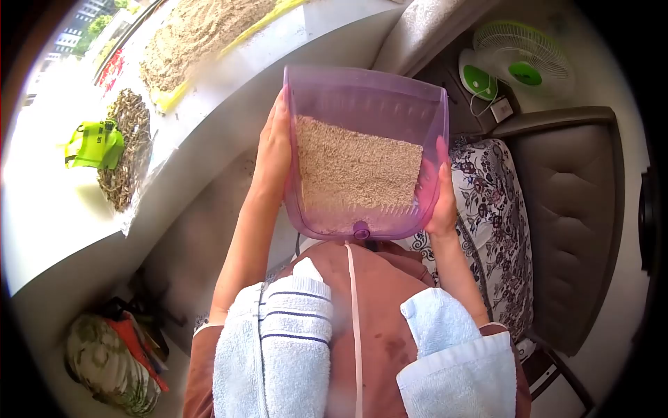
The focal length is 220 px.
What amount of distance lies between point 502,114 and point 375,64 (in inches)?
26.74

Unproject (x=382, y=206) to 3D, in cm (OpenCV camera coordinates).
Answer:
(9.1, -2.4, 35.6)

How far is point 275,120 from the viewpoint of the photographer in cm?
24.4

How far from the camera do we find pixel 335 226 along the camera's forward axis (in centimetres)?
34.7

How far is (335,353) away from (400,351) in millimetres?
58

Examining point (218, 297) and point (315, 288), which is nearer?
point (315, 288)

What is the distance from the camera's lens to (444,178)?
0.913ft

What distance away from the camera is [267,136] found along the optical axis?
246 millimetres

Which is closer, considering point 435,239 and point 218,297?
point 218,297

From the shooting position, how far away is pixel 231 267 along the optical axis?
0.27 metres

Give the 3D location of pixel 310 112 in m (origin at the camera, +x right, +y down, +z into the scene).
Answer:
(-0.027, -0.163, 0.293)

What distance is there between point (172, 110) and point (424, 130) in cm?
73.0

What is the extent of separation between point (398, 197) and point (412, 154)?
0.08m

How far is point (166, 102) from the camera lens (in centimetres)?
48.0

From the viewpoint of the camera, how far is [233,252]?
10.46 inches

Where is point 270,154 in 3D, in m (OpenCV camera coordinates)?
(-0.070, -0.079, 0.242)

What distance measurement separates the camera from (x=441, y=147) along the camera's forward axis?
0.944 ft

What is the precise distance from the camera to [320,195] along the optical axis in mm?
337

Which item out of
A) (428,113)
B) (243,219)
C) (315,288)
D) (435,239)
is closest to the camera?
(315,288)

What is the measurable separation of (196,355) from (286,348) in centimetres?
15.5

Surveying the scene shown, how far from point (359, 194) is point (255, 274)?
20.4cm

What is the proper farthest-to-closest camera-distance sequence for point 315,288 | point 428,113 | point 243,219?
point 428,113
point 243,219
point 315,288
